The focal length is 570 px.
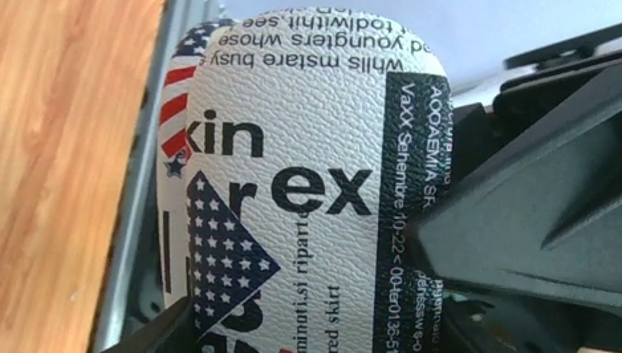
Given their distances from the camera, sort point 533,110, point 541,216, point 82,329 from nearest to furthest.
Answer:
point 541,216 < point 533,110 < point 82,329

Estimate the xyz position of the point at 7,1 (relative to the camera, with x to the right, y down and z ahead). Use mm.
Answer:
(-172, -98, 335)

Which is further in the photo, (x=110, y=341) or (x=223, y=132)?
(x=110, y=341)

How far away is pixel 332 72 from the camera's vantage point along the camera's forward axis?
0.118 meters

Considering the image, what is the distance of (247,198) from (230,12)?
1.927ft

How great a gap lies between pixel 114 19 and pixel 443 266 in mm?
395

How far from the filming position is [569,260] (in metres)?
0.132

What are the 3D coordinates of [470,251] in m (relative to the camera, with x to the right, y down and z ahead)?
(0.033, 0.015, 0.116)

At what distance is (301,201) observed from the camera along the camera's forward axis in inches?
4.69

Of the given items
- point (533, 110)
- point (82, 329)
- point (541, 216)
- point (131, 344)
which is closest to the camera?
point (131, 344)

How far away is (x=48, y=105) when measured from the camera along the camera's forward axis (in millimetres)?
342

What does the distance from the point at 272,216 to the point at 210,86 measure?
3.0 cm

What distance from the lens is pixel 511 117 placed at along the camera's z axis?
0.179 m

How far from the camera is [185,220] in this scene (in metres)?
0.132

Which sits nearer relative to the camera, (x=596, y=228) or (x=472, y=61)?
(x=596, y=228)

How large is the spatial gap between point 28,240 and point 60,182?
1.81 inches

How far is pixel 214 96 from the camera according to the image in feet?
0.403

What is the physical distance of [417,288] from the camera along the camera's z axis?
0.122 m

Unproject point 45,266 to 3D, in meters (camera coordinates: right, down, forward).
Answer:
(-0.141, 0.048, 0.302)

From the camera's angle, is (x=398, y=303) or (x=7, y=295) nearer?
(x=398, y=303)

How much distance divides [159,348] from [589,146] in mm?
108

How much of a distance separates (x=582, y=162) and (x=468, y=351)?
6.1 cm

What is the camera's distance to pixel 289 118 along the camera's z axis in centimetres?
11.9
